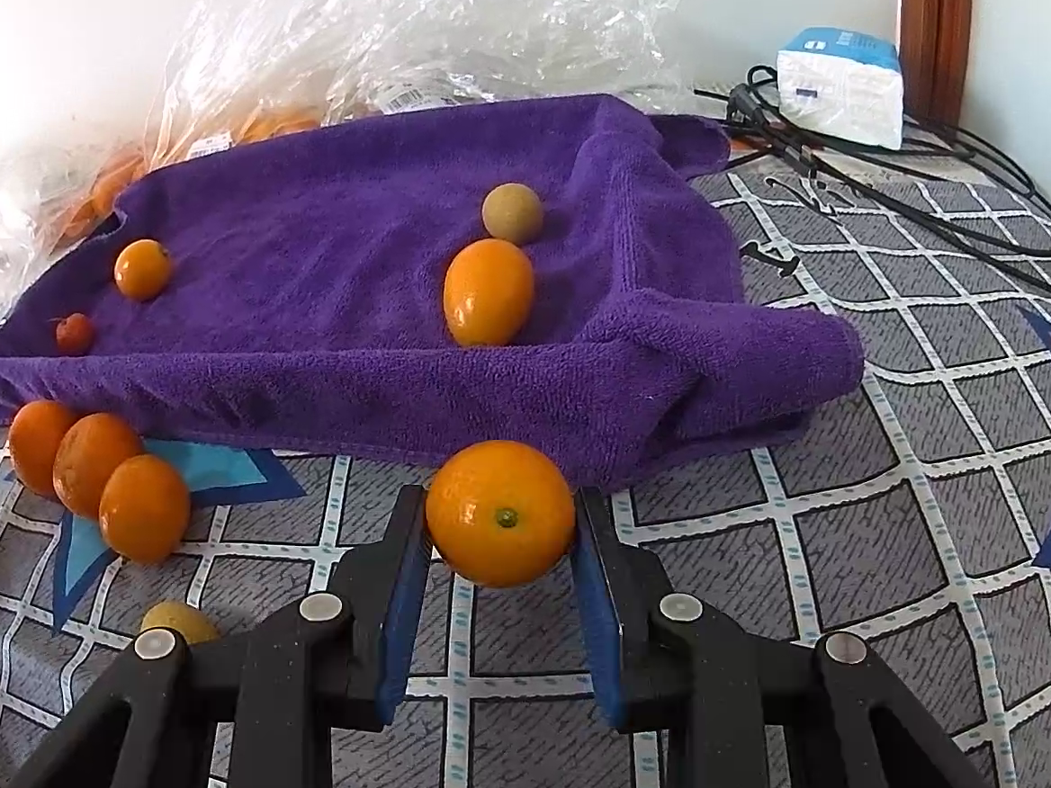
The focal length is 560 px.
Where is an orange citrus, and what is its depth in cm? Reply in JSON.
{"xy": [141, 267], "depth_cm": 24.8}
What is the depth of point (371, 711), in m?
0.06
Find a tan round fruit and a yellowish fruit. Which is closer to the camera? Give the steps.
Tan round fruit: pixel (513, 213), depth ≈ 22.4 cm
Yellowish fruit: pixel (180, 620), depth ≈ 11.7 cm
Compare the depths: 11.7 < 22.4
Answer: yellowish fruit
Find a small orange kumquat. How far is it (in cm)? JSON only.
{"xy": [501, 512], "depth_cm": 9.9}
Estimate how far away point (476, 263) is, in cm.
18.4
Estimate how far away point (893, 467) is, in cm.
12.5
